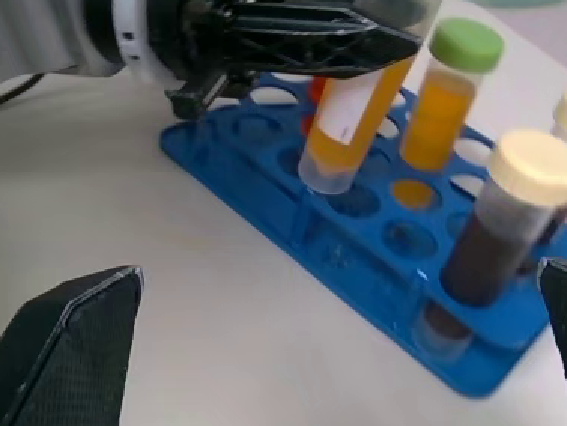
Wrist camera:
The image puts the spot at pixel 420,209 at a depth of 29.3 cm.
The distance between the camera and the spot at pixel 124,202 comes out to 32.8 cm.
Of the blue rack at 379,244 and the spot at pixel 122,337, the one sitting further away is the blue rack at 379,244.
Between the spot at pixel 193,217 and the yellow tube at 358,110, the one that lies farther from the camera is the spot at pixel 193,217.
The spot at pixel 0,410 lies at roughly 6.0 cm from the camera.
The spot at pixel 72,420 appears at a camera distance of 7.1 cm.
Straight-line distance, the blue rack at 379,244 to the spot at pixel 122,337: 18.8 cm.
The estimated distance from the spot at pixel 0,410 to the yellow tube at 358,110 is 21.2 cm.
